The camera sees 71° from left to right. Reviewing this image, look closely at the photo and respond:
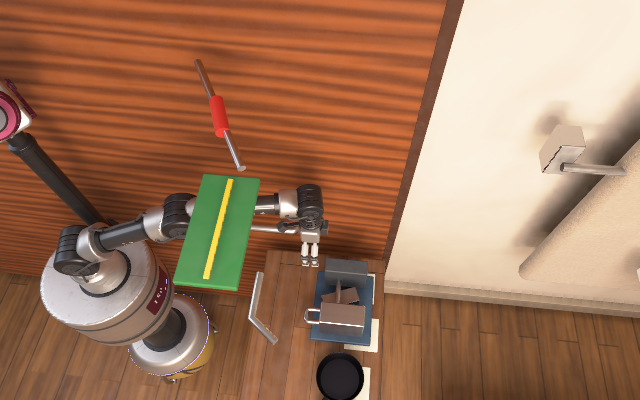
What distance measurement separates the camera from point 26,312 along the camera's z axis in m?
2.456

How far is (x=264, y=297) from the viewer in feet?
5.171

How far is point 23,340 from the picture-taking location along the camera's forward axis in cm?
237.9

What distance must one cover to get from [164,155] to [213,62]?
44.7 centimetres

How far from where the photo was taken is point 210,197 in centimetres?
75.6

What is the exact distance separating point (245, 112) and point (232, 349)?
1582 mm

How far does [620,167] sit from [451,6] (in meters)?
0.650

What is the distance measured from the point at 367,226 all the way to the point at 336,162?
1.283ft

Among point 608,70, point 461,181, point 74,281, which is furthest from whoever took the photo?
point 461,181

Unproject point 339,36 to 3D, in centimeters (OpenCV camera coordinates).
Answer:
(3.9, -32.9, 90.5)

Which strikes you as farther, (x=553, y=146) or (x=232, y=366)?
(x=232, y=366)

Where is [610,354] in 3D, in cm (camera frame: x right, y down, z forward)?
(147.7, 78.6, 228.9)

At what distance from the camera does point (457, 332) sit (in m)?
2.359

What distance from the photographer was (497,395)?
7.220 feet

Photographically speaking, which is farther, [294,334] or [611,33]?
[294,334]

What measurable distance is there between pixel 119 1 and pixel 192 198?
18.36 inches

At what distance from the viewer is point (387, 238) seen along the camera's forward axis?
164.9 centimetres

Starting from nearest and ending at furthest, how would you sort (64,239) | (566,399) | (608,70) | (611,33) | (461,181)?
(611,33), (608,70), (64,239), (461,181), (566,399)

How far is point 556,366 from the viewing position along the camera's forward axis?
89.13 inches

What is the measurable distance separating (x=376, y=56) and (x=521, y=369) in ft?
6.453

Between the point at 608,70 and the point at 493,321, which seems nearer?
the point at 608,70

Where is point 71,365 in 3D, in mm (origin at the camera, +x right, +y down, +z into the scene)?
(-1275, 849, 2310)

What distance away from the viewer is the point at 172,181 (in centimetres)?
147.3
